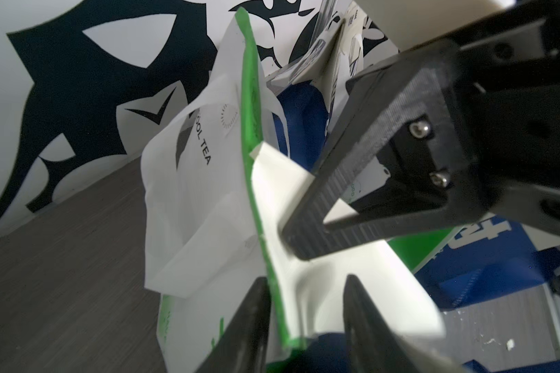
(1) How far must I translate sideways so my jaws align with the cream-white takeout receipt at (x=327, y=278)?
Solution: right: 1.0 cm
